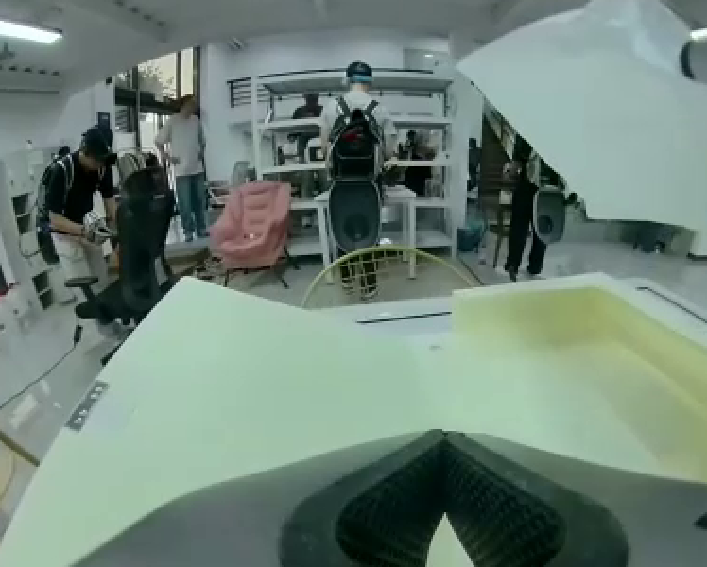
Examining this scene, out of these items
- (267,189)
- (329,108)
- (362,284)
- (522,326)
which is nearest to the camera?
(522,326)

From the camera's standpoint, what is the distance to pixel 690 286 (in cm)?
166.2

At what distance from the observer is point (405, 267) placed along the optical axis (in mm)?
2721

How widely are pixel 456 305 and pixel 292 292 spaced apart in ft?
7.47

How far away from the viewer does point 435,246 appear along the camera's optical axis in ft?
9.50

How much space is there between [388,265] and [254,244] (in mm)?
1239

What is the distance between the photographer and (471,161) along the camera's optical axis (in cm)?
394.1

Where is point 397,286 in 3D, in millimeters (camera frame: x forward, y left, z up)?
(2360, -364, -22)

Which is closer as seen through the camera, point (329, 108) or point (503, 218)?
point (329, 108)

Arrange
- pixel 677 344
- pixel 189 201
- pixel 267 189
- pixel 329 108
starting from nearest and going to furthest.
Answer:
pixel 677 344 → pixel 329 108 → pixel 267 189 → pixel 189 201

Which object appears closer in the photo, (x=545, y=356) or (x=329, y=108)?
(x=545, y=356)

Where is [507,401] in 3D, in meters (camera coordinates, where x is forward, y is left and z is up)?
(0.210, -0.130, -0.106)

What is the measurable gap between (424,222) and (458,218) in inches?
25.90

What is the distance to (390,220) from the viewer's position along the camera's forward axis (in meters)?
3.56

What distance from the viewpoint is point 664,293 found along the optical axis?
1.014ft

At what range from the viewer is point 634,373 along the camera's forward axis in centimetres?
18.9

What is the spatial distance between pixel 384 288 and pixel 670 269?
351.1 centimetres

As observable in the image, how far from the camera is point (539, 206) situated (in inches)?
72.46

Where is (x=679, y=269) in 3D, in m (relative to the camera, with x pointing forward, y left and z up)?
(2.037, -3.958, 0.239)

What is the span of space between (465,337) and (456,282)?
2.14 meters

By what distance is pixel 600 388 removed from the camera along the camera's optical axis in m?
0.19

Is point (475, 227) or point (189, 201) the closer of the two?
point (475, 227)

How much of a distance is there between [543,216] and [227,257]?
2633 millimetres
